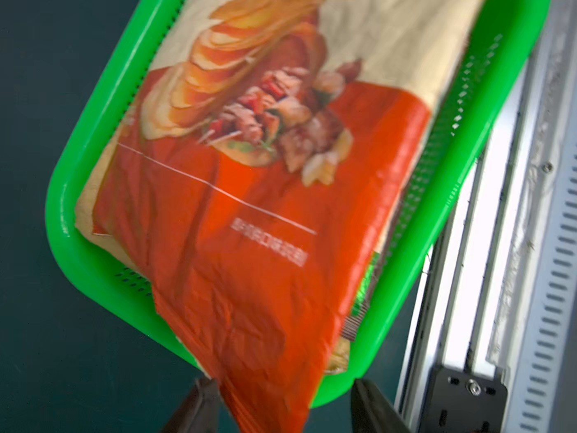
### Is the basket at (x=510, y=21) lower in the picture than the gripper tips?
no

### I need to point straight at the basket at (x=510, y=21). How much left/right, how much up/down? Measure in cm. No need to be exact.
right 16; up 13

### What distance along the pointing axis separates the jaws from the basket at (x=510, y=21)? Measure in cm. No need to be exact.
18

